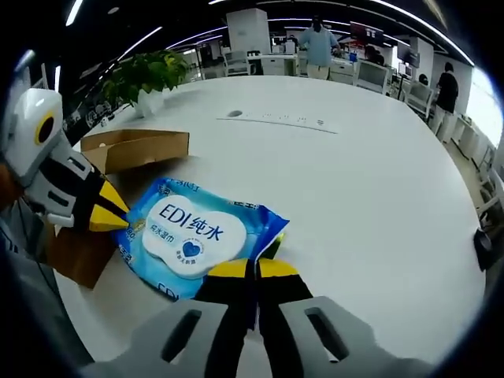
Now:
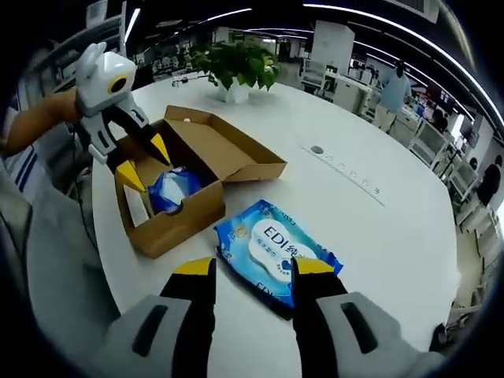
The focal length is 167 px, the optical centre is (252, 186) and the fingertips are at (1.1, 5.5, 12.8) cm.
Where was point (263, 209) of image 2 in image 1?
[161, 189]
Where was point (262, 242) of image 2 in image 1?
[157, 227]
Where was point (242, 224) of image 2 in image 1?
[139, 215]
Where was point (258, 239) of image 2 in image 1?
[152, 226]
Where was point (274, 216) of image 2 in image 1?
[174, 190]
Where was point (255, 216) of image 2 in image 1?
[153, 201]
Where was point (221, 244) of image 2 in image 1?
[119, 246]
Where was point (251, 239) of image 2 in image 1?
[145, 229]
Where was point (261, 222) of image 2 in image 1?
[158, 203]
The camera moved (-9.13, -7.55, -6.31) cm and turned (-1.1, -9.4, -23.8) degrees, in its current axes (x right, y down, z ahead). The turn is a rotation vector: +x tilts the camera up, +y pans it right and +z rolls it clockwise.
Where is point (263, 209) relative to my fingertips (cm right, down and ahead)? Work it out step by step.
Match in image 1: (161, 189)
Lens distortion: too large to triangulate
Depth: about 26.8 cm
Right of the camera = (x - centre x) * depth / focal length = (263 - 252) * 26.8 / 167 = 1.8 cm
Down from the camera = (y - centre y) * depth / focal length = (209 - 186) * 26.8 / 167 = 3.7 cm
From the fingertips = (right, down, depth) - fingertips = (1.8, 3.7, 26.8) - (1.1, 5.5, 12.8) = (0.7, -1.8, 14.0) cm
Would closing now pinch that exact spot? no
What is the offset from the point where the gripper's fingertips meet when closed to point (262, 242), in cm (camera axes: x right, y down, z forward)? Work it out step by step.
Match in image 1: (157, 227)
Lens distortion: too large to triangulate
Depth: about 21.9 cm
Right of the camera: about 1.3 cm
Down from the camera: about 7.7 cm
From the fingertips = (right, down, depth) - fingertips = (1.3, 7.7, 21.9) - (1.1, 5.5, 12.8) = (0.2, 2.2, 9.1) cm
Would closing now pinch that exact spot? no
